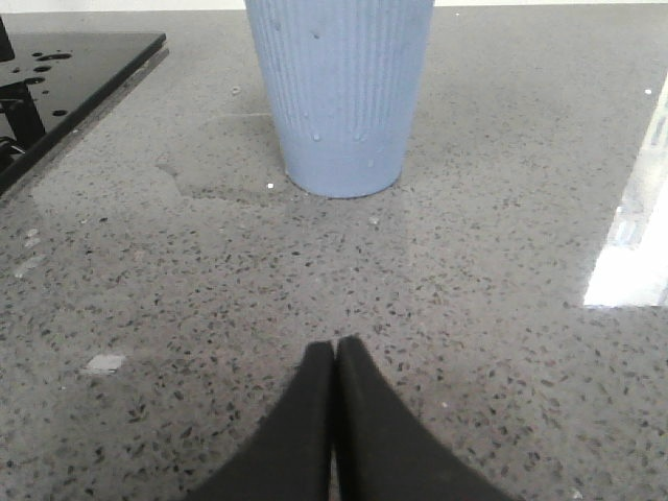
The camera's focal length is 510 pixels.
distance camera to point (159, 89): 348 mm
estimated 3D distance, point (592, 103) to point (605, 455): 237 mm
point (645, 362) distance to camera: 156 mm
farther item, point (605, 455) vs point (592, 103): point (592, 103)
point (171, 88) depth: 349 mm
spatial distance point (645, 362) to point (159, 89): 319 mm
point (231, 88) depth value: 346 mm
